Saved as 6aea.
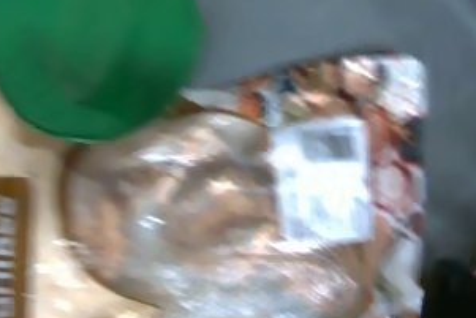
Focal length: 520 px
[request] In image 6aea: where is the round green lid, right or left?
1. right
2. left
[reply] 2
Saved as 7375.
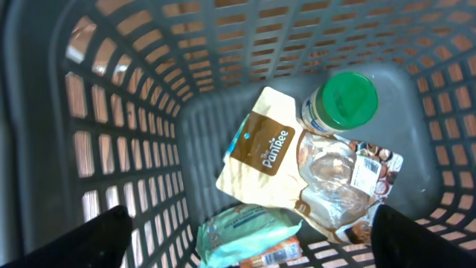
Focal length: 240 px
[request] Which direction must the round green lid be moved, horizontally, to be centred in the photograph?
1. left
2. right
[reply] 1
